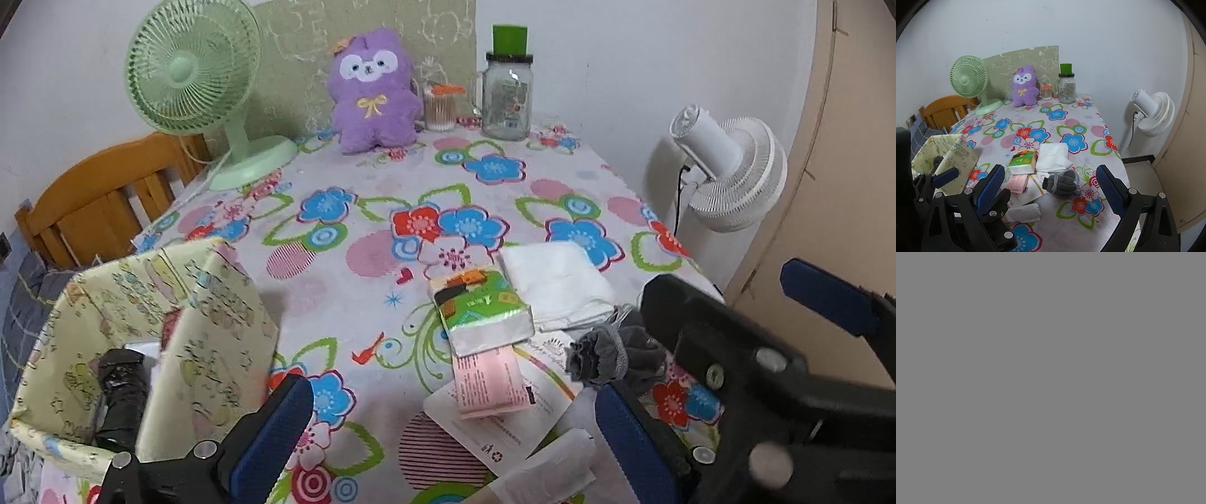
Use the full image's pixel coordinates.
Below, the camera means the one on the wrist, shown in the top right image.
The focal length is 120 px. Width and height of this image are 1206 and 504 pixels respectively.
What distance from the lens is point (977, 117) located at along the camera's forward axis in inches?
21.20

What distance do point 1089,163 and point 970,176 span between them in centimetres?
31.4

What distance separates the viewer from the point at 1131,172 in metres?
0.96

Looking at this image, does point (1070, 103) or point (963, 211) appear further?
point (1070, 103)

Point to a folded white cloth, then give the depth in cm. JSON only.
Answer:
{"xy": [1053, 157], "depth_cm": 26.4}

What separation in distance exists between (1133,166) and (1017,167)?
1263 mm

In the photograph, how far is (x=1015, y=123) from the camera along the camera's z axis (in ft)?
1.46

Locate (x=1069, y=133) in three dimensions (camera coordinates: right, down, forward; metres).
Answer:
(0.061, 0.001, 0.372)

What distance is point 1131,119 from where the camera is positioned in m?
0.72

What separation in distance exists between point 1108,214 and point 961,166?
341 mm

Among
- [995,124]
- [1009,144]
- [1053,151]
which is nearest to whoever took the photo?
[1053,151]

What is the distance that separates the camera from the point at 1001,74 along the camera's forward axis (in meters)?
0.60

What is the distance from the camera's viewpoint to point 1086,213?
17.8 cm

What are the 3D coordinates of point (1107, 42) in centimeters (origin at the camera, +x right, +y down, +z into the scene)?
(30.8, -48.3, 44.5)

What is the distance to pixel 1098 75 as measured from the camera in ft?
1.88

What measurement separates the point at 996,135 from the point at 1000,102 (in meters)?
0.29

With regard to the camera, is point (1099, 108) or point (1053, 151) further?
point (1099, 108)

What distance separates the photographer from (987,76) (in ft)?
1.44
